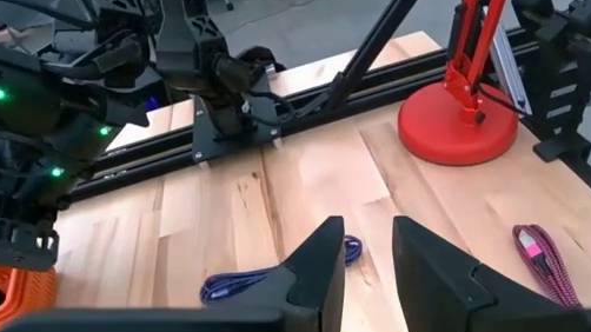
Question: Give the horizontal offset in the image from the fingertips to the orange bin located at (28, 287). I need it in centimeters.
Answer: 30.9 centimeters to the left, roughly.

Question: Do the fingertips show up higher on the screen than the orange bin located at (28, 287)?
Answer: Yes.

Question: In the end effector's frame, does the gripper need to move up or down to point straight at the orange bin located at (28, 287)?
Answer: It's down in the gripper's frame.

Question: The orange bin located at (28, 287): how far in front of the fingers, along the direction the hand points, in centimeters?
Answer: 20.6 centimeters or so.

